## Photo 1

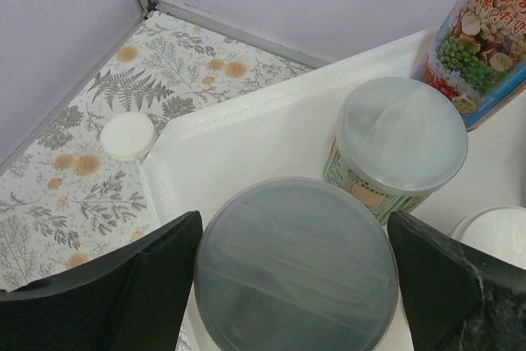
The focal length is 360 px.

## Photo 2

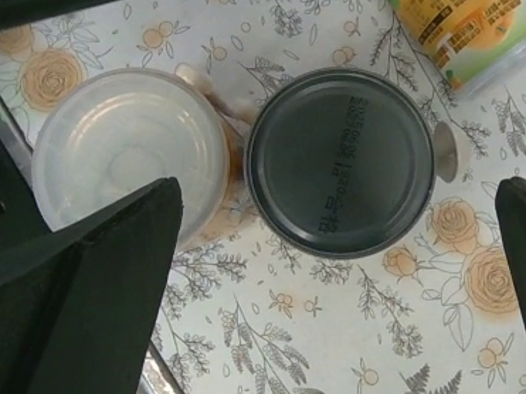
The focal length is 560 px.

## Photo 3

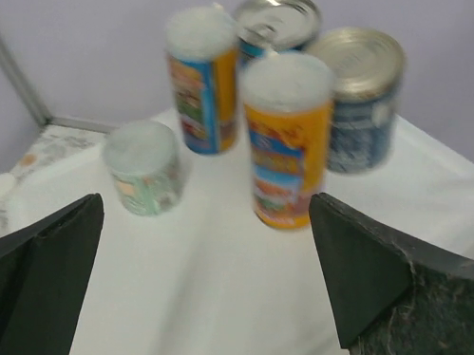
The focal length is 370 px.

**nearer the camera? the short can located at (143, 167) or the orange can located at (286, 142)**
Of the short can located at (143, 167) and the orange can located at (286, 142), nearest the camera position is the orange can.

